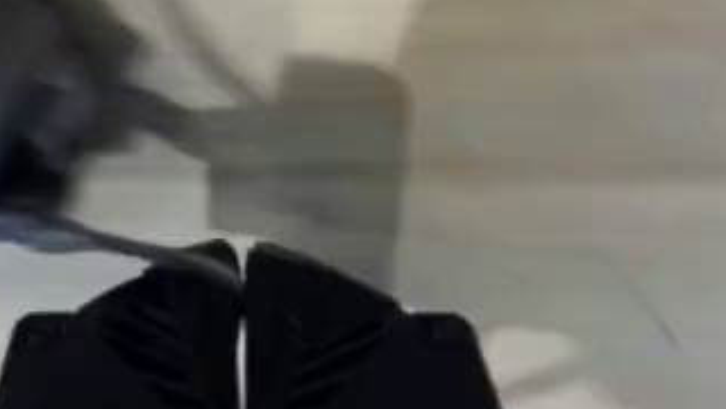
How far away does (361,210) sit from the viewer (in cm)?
21.5

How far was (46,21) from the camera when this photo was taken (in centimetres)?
19.2

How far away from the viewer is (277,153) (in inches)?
8.24

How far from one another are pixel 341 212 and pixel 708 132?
8.5 centimetres

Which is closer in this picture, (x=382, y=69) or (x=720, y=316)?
(x=382, y=69)

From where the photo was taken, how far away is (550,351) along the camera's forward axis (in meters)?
0.230

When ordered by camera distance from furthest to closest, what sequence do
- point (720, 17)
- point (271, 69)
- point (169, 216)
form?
1. point (169, 216)
2. point (271, 69)
3. point (720, 17)

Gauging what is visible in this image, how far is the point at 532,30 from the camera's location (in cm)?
18.3

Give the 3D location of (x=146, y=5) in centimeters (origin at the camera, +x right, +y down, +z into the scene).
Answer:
(-5.1, -4.7, 19.2)

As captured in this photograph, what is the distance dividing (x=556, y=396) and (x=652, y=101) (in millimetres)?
91

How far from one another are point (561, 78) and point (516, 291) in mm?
60

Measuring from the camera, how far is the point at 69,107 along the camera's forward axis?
0.191 m

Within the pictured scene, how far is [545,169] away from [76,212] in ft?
0.418

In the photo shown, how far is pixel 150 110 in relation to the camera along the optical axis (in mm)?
208

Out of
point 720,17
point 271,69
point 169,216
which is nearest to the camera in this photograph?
point 720,17

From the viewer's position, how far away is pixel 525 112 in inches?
7.62

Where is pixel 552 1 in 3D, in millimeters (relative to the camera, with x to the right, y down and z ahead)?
(38, -42, 179)

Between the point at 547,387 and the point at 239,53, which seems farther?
the point at 547,387

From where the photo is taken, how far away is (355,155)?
0.675 feet

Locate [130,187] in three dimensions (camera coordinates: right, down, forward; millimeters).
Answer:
(-64, -5, 222)

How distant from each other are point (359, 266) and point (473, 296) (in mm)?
30

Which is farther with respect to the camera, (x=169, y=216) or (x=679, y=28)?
(x=169, y=216)

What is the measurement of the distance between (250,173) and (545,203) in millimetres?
73
